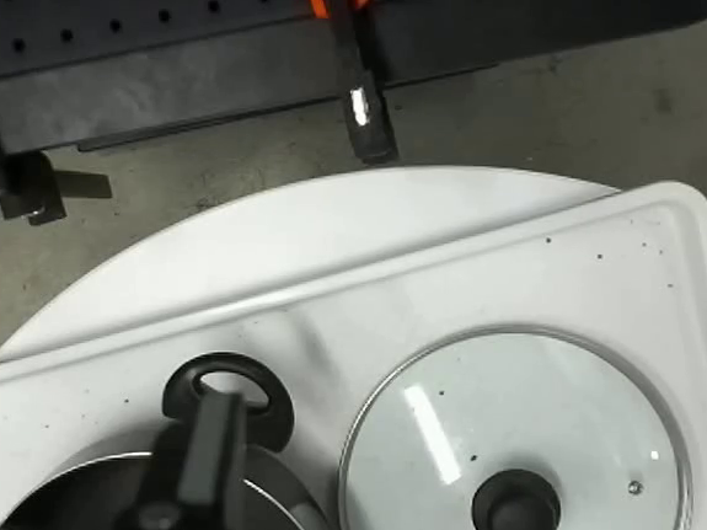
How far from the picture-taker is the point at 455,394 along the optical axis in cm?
64.5

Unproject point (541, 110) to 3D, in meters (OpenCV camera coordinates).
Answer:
(0.265, -0.218, 1.308)

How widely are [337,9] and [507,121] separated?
0.90 m

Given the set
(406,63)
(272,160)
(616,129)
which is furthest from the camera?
(272,160)

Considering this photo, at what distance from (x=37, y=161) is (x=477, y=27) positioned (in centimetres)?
26.5

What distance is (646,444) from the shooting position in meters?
0.64

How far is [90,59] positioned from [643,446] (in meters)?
0.45

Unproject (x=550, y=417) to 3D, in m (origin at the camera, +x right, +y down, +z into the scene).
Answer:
(0.140, 0.109, 0.643)

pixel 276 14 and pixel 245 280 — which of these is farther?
pixel 245 280

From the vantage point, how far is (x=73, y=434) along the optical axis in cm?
65.8

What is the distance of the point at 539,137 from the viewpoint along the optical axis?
4.303 feet

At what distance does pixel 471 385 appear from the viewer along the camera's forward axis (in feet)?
2.11

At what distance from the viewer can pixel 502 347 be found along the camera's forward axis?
64.0 cm

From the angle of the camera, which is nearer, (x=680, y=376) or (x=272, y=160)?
(x=680, y=376)

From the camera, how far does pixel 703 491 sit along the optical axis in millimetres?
637

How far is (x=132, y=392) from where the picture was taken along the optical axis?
25.73 inches

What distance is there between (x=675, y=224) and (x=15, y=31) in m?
0.42

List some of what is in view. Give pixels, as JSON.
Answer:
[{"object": "glass lid", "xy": [517, 509]}]
